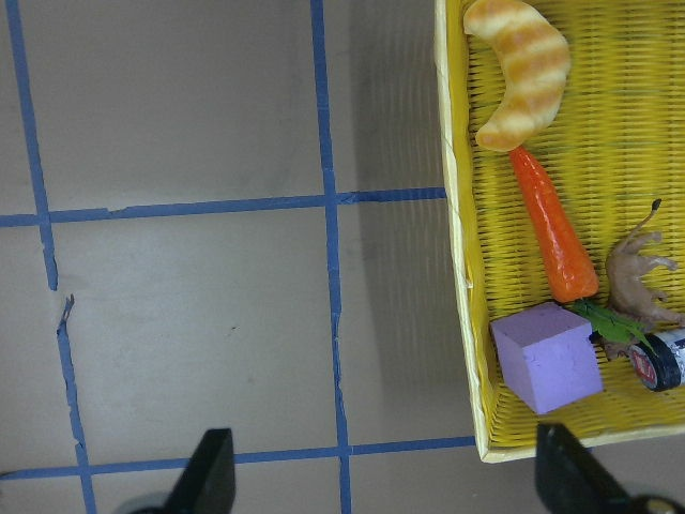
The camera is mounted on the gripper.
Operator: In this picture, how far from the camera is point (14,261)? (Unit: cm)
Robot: Approx. 42 cm
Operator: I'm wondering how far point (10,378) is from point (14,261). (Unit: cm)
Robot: Approx. 11 cm
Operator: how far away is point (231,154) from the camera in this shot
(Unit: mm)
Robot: Approx. 415 mm
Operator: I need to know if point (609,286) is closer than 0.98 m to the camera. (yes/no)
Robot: Yes
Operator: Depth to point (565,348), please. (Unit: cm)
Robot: Approx. 38 cm
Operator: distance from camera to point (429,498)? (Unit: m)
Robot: Approx. 0.48 m
